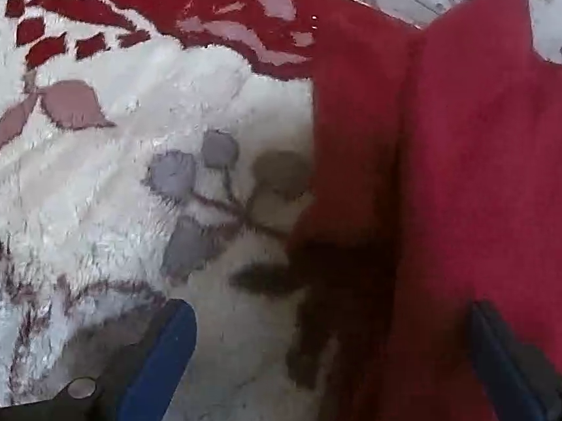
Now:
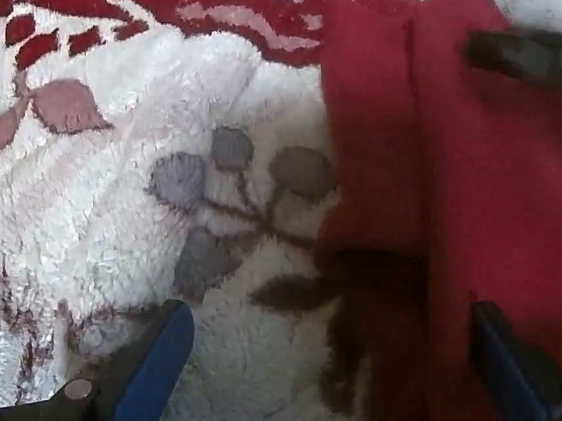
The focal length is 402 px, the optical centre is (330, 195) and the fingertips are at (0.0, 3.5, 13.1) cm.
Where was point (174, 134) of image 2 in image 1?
[169, 134]
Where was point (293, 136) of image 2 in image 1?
[275, 141]
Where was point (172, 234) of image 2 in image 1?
[163, 221]
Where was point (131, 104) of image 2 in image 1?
[131, 106]
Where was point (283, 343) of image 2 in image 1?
[256, 322]
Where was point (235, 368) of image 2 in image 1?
[212, 341]
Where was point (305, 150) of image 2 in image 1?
[285, 154]
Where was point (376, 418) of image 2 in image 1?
[337, 396]
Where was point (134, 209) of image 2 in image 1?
[131, 198]
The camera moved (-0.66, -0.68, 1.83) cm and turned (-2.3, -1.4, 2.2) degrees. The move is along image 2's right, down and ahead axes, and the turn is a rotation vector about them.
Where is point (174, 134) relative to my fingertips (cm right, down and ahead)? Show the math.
Match in image 1: (169, 134)
Lens distortion: noticeable, but triangulation still works here
With the camera's turn undone = (169, 134) rotated by (2.3, 1.4, -2.2) degrees = (177, 124)
Parallax in y = 124 − 134 = -10 px
Pixels from centre = 124 − 195 = -71 px
Depth = (focal length × move down − pixels from centre × move ahead) ÷ parallax = (402 × (-0.68) − (-71) × 1.83) ÷ (-10) = (-273.36 − (-129.93)) ÷ (-10) = -143.43 ÷ (-10) = 14.3 cm
Right of the camera ≈ -5.9 cm
Down from the camera ≈ -2.3 cm
Offset = (right, down, depth) − fingertips = (-5.9, -2.3, 14.3) − (0.0, 3.5, 13.1) = (-5.9, -5.8, 1.2) cm
Between the fingers? no
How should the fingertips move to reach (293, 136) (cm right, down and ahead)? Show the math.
Match in image 1: (275, 141)
Lens distortion: small
With the camera's turn undone = (275, 141) rotated by (2.3, 1.4, -2.2) degrees = (282, 127)
Parallax in x = 282 − 293 = -11 px
Pixels from centre = 282 − 330 = -48 px
Depth = (focal length × move right − pixels from centre × move ahead) ÷ parallax = (402 × (-0.66) − (-48) × 1.83) ÷ (-11) = (-265.32 − (-87.84)) ÷ (-11) = -177.48 ÷ (-11) = 16.1 cm
Right of the camera = (x − centre x) × depth ÷ focal length = (293 − 330) × 16.1 ÷ 402 = -1.5 cm
Down from the camera = (y − centre y) × depth ÷ focal length = (136 − 195) × 16.1 ÷ 402 = -2.4 cm
Offset = (right, down, depth) − fingertips = (-1.5, -2.4, 16.1) − (0.0, 3.5, 13.1) = (-1.5, -5.9, 3.0) cm
Between the fingers? no
